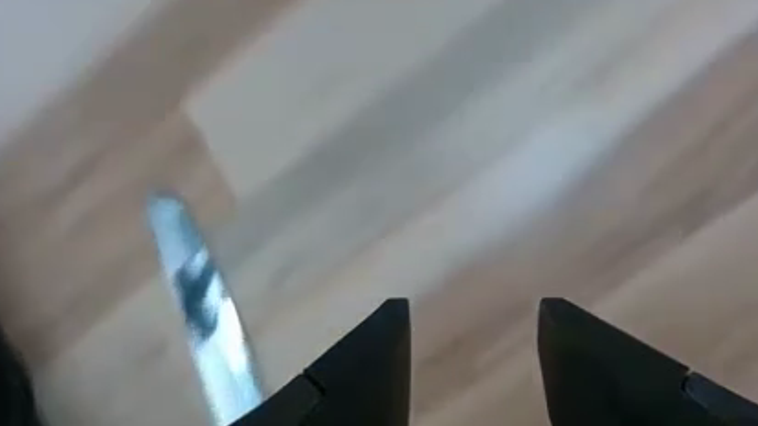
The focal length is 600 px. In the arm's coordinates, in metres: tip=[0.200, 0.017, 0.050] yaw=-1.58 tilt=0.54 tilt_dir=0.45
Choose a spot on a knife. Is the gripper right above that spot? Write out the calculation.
Knife: pixel (204, 318)
Going straight down, the gripper lands at: (515, 316)
Gap right in the image ~ -0.102 m
Gap up in the image ~ -0.001 m
Image right, in the arm's axes = (cos(yaw), sin(yaw)) = (cos(-1.58), sin(-1.58)) = (-0.009, -1.000)
Image up, in the arm's axes = (-sin(yaw), cos(yaw)) = (1.000, -0.009)
Move = gap right * image right + gap up * image up = -0.102 * (-0.009, -1.000) + (-0.001) * (1.000, -0.009) = (0.000, 0.102) m
Target = tip + move = (0.200, 0.017) + (0.000, 0.102) = (0.200, 0.119) m
Length of the move = sqrt(0.000**2 + 0.102**2) = 0.102 m
Lined up (within 0.02 m)? 0.102 >= 0.02, so no
